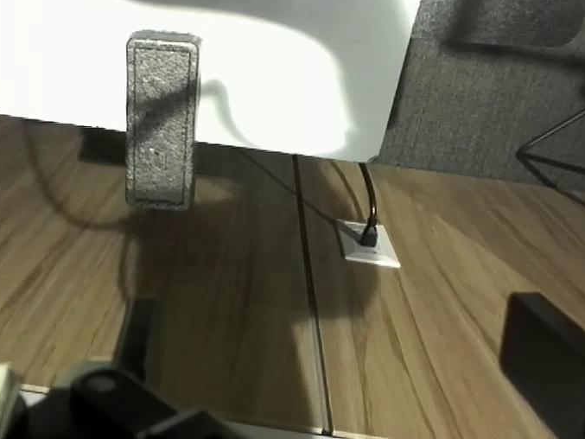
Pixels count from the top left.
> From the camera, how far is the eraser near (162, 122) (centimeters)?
approx. 42.9 cm
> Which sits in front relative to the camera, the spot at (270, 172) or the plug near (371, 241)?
the plug near (371, 241)
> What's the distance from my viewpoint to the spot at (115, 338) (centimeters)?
approx. 66.8 cm
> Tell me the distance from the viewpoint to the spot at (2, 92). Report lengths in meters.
approx. 0.460 m
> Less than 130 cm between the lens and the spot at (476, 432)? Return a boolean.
true
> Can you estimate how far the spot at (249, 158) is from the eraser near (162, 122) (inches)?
approx. 33.9 in
